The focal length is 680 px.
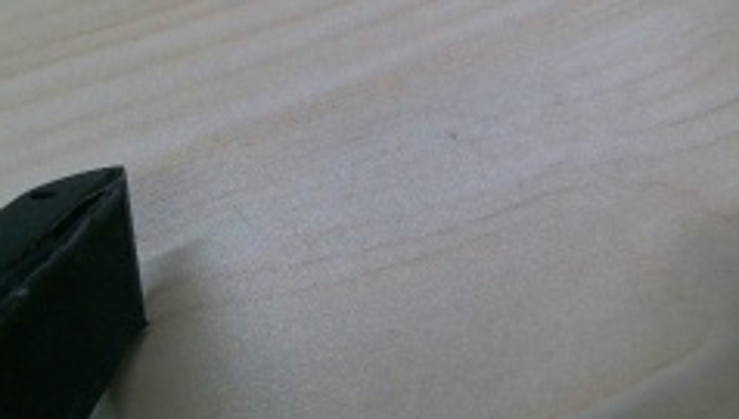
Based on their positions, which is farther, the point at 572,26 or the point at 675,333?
the point at 572,26

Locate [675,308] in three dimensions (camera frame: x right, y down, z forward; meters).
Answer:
(0.046, 0.015, 0.100)

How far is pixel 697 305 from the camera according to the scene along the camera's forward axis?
10.0 centimetres

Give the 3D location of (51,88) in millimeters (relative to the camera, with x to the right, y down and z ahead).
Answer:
(-56, -22, 121)

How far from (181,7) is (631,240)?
0.090 meters

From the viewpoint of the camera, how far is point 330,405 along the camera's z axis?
9.8 centimetres

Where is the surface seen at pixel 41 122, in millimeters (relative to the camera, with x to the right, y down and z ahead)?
(-56, -15, 118)

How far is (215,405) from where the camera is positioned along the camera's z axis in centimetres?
9.9

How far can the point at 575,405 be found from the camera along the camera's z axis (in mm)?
96

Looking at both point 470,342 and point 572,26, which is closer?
point 470,342

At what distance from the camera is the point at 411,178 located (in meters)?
0.111

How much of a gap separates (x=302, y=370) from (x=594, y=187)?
54 millimetres

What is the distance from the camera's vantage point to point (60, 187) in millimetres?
84

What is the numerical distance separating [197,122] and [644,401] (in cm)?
8.3

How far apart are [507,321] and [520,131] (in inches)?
1.28

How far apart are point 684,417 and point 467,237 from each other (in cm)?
4.0

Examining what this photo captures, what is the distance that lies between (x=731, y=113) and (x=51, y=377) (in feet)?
0.357

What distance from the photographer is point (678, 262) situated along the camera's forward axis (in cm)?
10.3

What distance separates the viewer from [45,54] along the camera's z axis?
12.3 cm

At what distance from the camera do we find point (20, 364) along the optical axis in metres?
0.068
